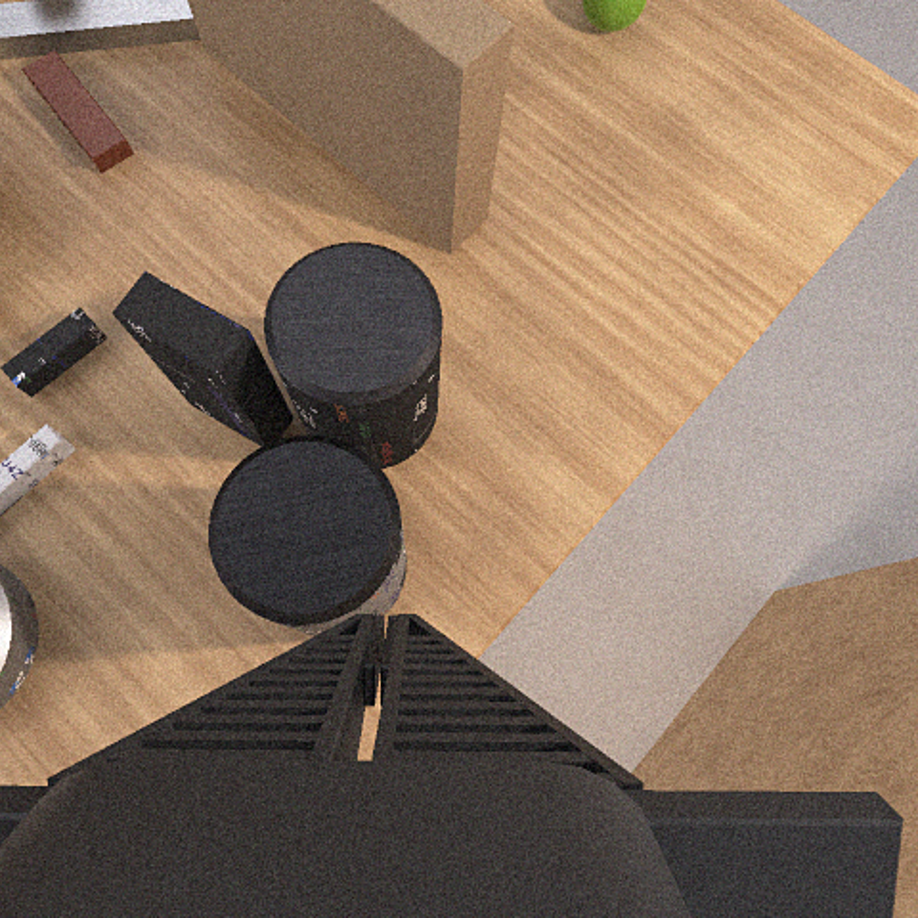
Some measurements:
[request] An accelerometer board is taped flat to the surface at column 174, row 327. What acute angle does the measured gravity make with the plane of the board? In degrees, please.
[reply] 90 degrees.
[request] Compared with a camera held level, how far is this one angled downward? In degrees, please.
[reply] 74 degrees.
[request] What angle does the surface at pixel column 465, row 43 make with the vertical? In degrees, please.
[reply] 90 degrees.
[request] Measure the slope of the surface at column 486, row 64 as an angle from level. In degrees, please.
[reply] 89 degrees.
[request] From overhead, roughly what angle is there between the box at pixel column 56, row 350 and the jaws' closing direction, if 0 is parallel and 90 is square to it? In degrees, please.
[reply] 44 degrees.
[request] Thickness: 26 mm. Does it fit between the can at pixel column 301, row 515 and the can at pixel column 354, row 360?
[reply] No.
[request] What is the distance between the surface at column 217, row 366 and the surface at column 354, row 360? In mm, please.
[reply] 55 mm.
